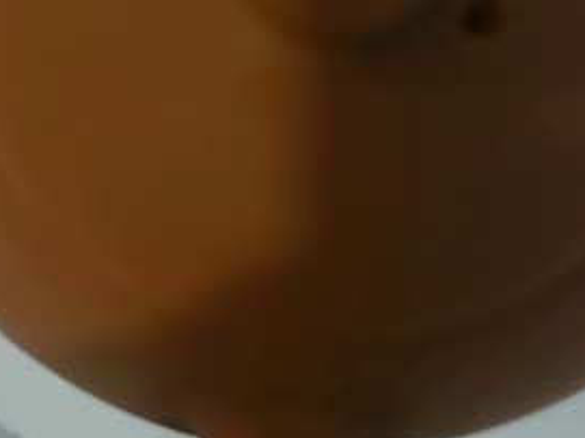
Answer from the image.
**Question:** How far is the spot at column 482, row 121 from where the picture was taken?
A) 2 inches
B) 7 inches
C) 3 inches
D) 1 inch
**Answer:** C

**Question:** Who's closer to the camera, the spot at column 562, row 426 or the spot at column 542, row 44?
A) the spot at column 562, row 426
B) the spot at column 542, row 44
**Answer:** B

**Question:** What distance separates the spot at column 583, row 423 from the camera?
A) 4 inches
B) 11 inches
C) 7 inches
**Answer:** B

